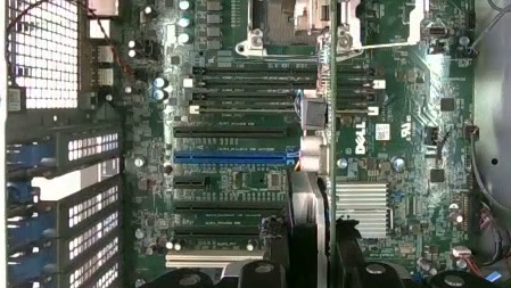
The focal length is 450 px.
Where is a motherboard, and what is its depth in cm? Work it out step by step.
Location: (219, 97)
Endpoints: (108, 95), (472, 86)
Size in the image = sqrt((472 - 108)**2 + (95 - 86)**2) = 364 px
Real size ~ 29.6 cm
Depth = focal length * real size / size in the image = 450 * 29.6 / 364 = 36.6 cm
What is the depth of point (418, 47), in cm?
36.6
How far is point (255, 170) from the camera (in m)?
0.366
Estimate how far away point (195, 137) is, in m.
0.357
